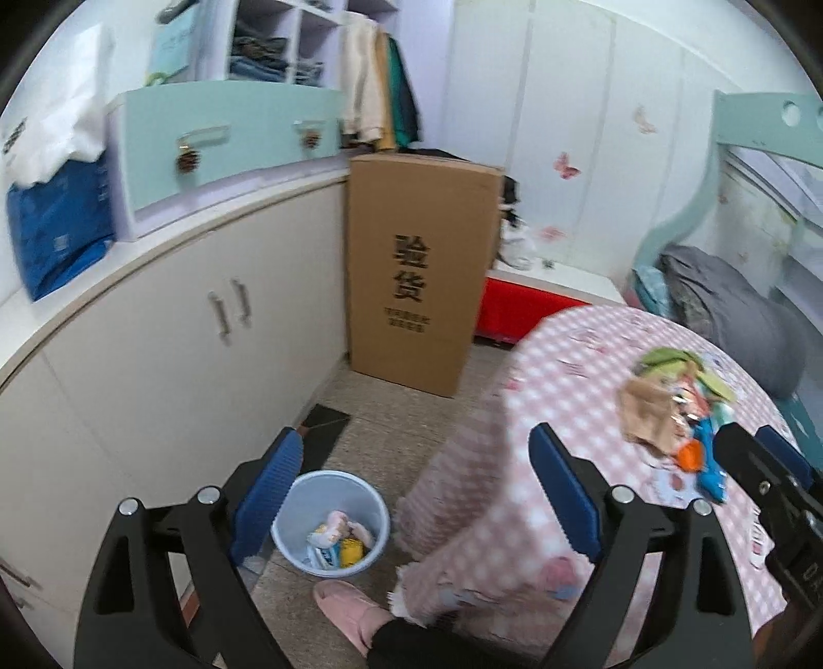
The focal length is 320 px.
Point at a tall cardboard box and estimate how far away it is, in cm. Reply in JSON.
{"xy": [424, 219], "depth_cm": 84.8}
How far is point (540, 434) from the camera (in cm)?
10.3
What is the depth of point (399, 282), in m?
0.992
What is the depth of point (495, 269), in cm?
128.3
